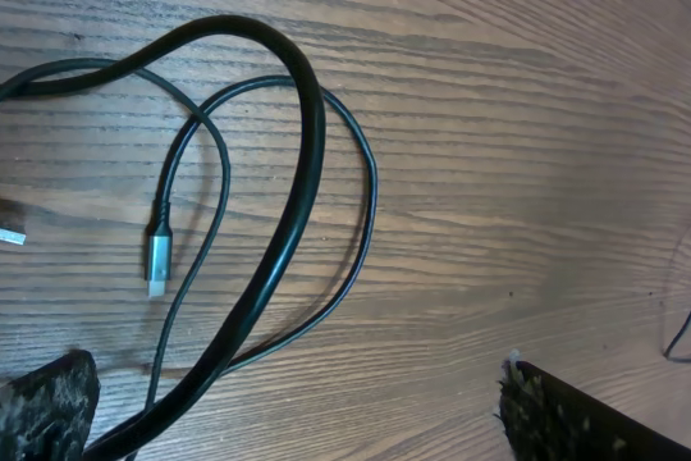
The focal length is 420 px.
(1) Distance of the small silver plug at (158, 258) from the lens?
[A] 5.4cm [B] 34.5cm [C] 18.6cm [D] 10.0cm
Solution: C
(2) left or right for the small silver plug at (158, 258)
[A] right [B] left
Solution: B
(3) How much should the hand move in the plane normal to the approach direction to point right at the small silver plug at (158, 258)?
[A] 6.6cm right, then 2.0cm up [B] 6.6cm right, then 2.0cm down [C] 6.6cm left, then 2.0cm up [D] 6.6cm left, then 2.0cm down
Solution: D
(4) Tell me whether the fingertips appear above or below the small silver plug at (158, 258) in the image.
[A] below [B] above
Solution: A
